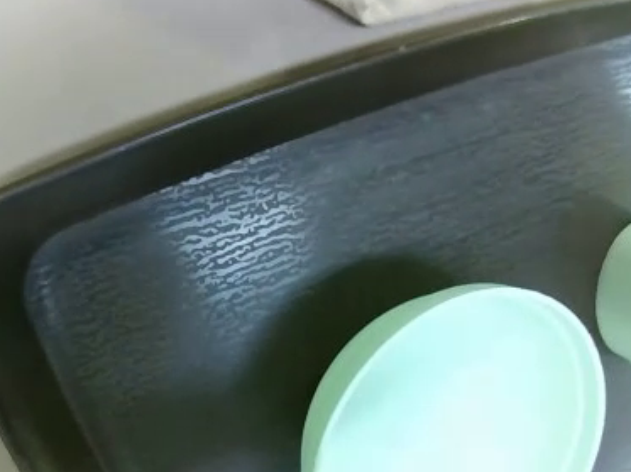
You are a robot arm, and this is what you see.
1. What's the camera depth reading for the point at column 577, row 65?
24.5 centimetres
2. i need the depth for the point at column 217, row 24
18.8 centimetres
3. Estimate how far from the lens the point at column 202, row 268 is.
19.2 centimetres
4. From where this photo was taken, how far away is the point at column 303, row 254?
20.5 centimetres
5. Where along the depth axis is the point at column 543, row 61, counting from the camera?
23.7 centimetres
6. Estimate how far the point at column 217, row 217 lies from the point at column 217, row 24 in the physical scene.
6.3 centimetres
